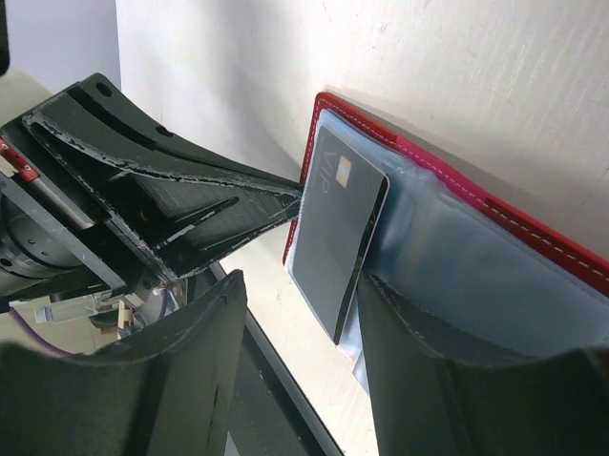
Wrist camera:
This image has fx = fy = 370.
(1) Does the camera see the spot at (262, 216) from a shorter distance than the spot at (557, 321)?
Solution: nope
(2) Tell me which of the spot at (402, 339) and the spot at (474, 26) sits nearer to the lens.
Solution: It looks like the spot at (402, 339) is nearer.
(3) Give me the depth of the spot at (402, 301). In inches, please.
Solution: It's roughly 4.2 inches from the lens.
